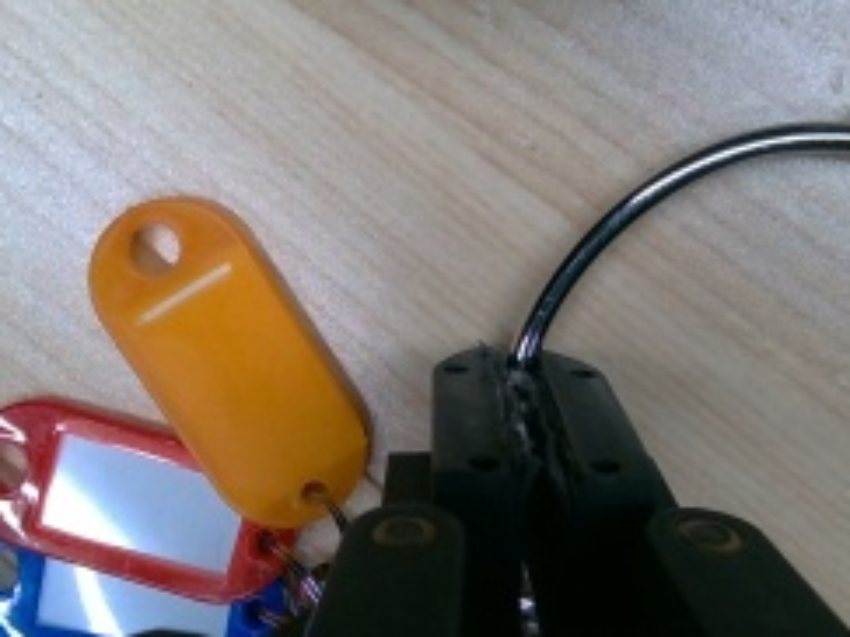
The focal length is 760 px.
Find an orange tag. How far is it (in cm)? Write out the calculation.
Pixel: (218, 341)
Opposite edges: (132, 212), (322, 498)
Size in pixels = √((322 − 132)² + (498 − 212)²) = 343 px
Physical size ≈ 4.5 cm
Depth = focal length × physical size ÷ size in pixels = 760 × 4.5 ÷ 343 = 10.0 cm
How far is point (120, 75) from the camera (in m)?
0.10
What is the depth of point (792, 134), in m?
0.10
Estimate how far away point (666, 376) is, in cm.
10.6
